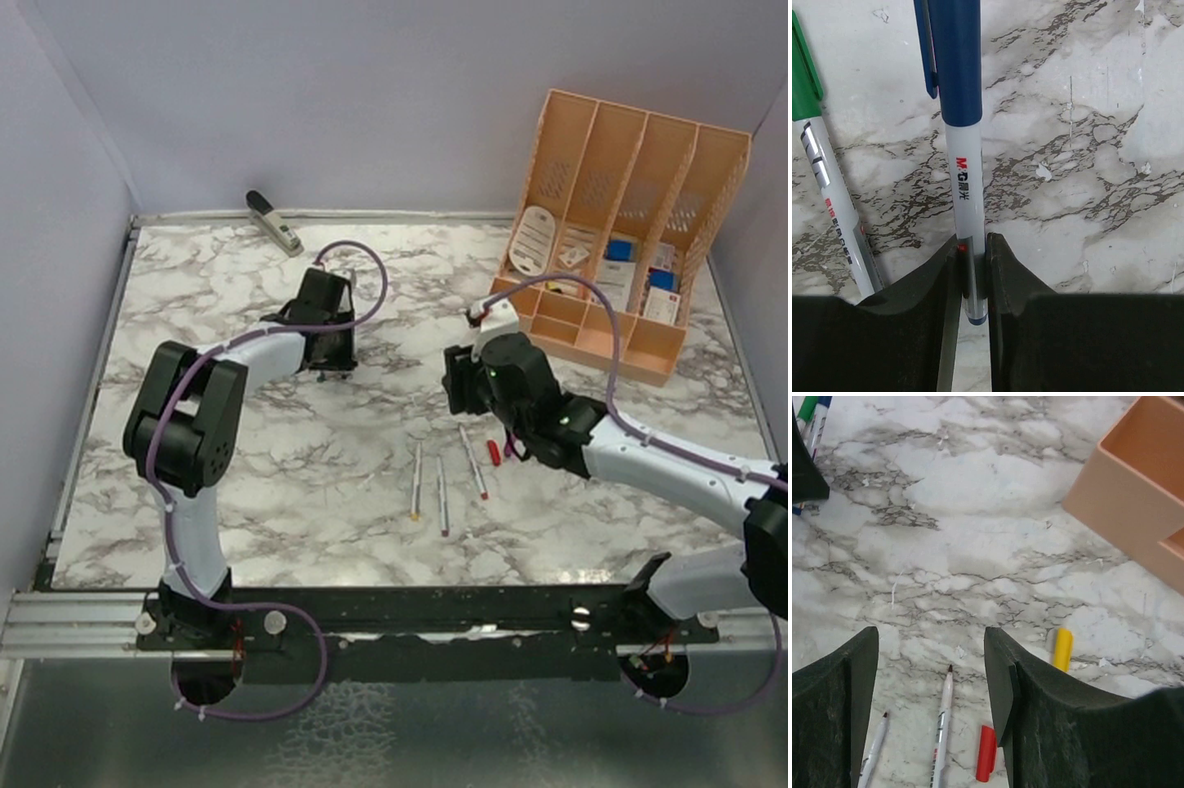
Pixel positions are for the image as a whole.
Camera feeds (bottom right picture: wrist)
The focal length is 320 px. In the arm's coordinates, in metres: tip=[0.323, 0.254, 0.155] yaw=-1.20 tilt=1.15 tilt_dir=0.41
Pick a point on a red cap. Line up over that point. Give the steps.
Red cap: pixel (985, 753)
Spot straight below the gripper: (948, 656)
Error right in the image: about 0.029 m
Error up in the image: about -0.078 m
Image right, in the arm's axes = (cos(yaw), sin(yaw)) = (cos(-1.20), sin(-1.20)) = (0.362, -0.932)
Image up, in the arm's axes = (-sin(yaw), cos(yaw)) = (0.932, 0.362)
Move = error right * image right + error up * image up = 0.029 * (0.362, -0.932) + (-0.078) * (0.932, 0.362) = (-0.062, -0.055) m
Goal = tip + move = (0.323, 0.254) + (-0.062, -0.055) = (0.261, 0.199) m
Distance to move = sqrt((-0.062)^2 + (-0.055)^2) = 0.083 m
Lined up already (within 0.02 m)? 0.083 >= 0.02, so no
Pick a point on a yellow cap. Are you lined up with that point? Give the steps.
Yellow cap: pixel (1061, 648)
Spot straight below the gripper: (948, 656)
Error right in the image: about 0.094 m
Error up in the image: about 0.003 m
Image right, in the arm's axes = (cos(yaw), sin(yaw)) = (cos(-1.20), sin(-1.20)) = (0.362, -0.932)
Image up, in the arm's axes = (-sin(yaw), cos(yaw)) = (0.932, 0.362)
Move = error right * image right + error up * image up = 0.094 * (0.362, -0.932) + 0.003 * (0.932, 0.362) = (0.037, -0.087) m
Goal = tip + move = (0.323, 0.254) + (0.037, -0.087) = (0.360, 0.167) m
Distance to move = sqrt(0.037^2 + (-0.087)^2) = 0.095 m
Lined up (within 0.02 m)? 0.095 >= 0.02, so no
